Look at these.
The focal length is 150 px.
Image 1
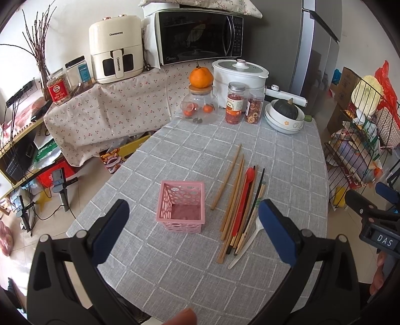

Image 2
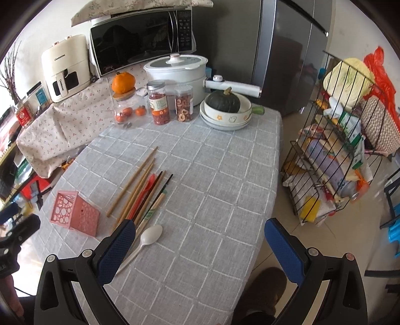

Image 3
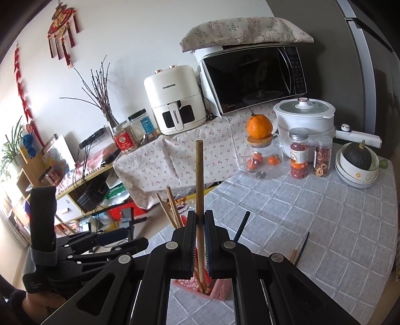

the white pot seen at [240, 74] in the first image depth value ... 461 mm
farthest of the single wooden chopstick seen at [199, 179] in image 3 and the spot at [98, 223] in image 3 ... The spot at [98, 223] in image 3
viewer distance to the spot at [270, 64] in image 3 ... 467 mm
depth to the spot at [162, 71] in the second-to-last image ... 390 mm
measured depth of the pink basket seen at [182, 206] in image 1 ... 332 mm
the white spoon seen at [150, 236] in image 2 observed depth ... 283 mm
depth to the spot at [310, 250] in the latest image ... 240 mm
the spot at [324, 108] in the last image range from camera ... 345 mm
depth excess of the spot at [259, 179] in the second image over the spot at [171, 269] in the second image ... 117 mm
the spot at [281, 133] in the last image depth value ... 465 mm
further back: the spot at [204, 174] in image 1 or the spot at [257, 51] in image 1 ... The spot at [257, 51] in image 1
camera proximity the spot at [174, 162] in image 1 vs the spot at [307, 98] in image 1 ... The spot at [174, 162] in image 1
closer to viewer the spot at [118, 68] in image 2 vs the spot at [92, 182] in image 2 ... The spot at [92, 182] in image 2
